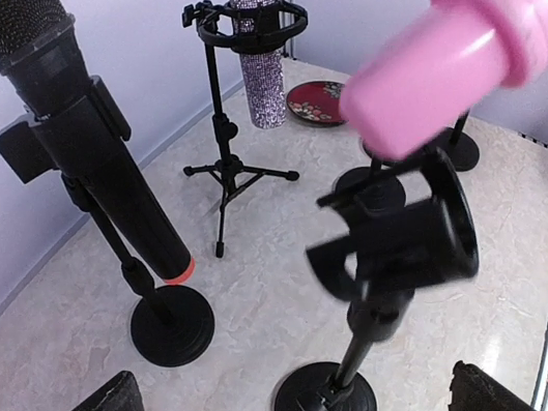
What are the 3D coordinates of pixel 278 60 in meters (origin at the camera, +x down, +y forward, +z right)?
(-0.135, 0.325, 0.003)

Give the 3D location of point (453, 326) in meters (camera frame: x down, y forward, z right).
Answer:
(0.155, 0.412, 0.228)

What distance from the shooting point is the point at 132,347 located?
0.418 m

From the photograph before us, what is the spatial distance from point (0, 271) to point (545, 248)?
2.858 feet

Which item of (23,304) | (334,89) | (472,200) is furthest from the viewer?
(334,89)

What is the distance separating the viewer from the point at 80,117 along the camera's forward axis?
16.7cm

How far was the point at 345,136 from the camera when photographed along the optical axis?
0.668 m

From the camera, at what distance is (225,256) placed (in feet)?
1.659

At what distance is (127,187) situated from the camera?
216 mm

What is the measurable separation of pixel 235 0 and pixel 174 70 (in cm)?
41.4

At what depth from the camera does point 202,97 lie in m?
0.753

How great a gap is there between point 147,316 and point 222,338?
0.098 meters

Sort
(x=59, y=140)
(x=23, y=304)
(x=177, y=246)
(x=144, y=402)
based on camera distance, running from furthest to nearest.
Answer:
1. (x=23, y=304)
2. (x=144, y=402)
3. (x=177, y=246)
4. (x=59, y=140)

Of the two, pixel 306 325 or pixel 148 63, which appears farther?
pixel 148 63

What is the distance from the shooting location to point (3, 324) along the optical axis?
43.3 cm

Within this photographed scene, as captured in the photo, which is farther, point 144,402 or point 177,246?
point 144,402

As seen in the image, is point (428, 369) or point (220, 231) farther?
point (220, 231)

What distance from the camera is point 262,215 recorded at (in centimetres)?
55.0

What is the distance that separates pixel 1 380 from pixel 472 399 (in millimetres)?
565

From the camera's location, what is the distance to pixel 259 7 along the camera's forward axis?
274 mm

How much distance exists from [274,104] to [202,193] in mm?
276

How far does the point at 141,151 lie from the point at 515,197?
0.691m

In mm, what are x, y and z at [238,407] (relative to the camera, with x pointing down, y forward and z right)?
(226, 367, -42)
